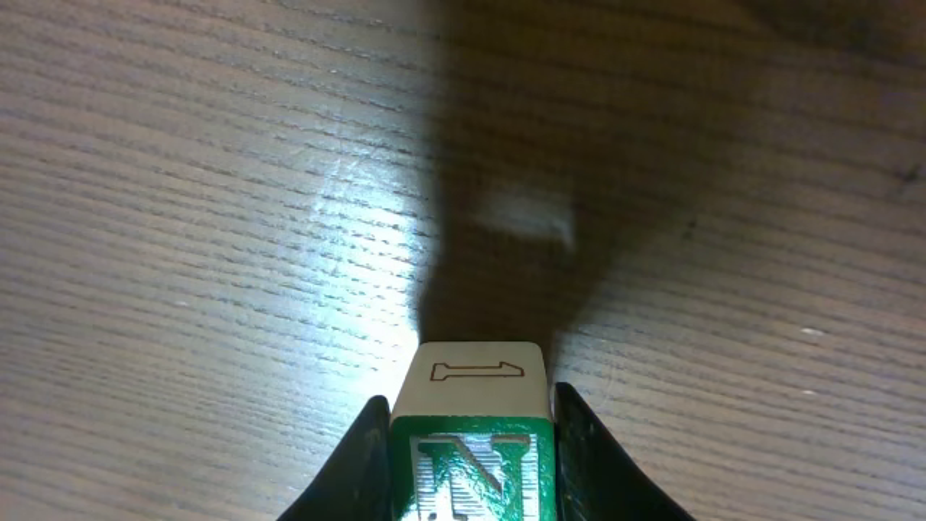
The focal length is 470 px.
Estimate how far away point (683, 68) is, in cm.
8.2
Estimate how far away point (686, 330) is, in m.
0.105
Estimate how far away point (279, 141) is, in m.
0.094
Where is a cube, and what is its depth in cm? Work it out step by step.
Location: (470, 431)
Endpoints: (391, 431), (553, 431)
Apparent span = 553 - 391 = 162 px
Actual span ≈ 2.9 cm
Distance from the camera = focal length · actual span / apparent span = 470 · 2.9 / 162 = 8.4 cm
